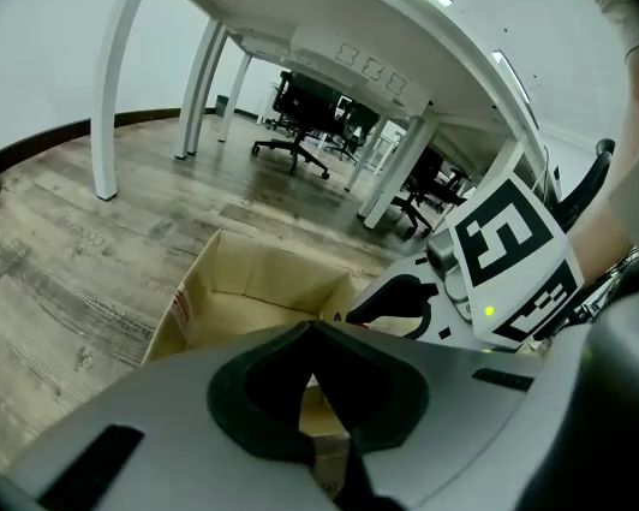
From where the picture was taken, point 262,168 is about 41.1 inches away.
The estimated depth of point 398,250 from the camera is 42.3 inches.
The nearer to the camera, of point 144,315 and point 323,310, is point 144,315.
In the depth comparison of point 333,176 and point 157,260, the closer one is point 157,260.
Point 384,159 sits 132.0 inches from the camera.
